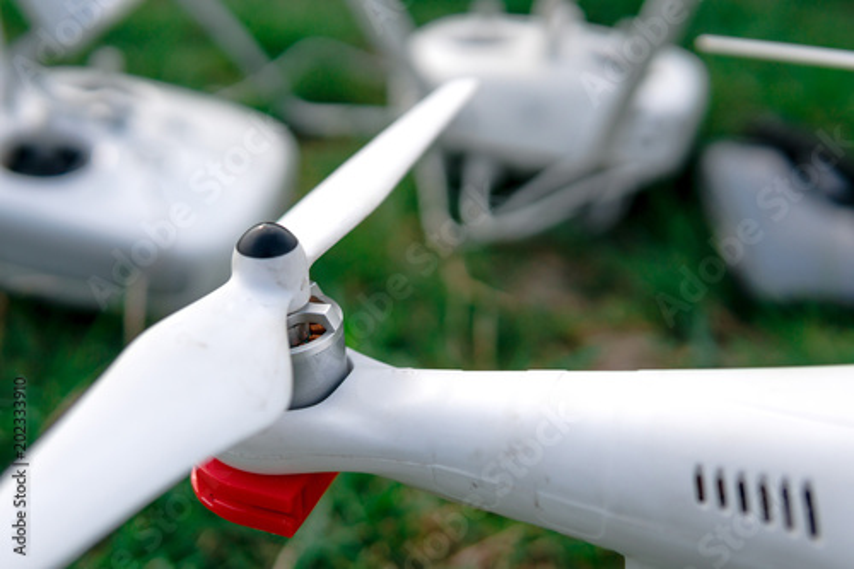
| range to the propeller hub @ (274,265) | 36.6 cm |
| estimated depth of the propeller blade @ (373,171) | 43.2 cm |
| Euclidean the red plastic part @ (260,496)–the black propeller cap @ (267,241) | 7.7 cm |
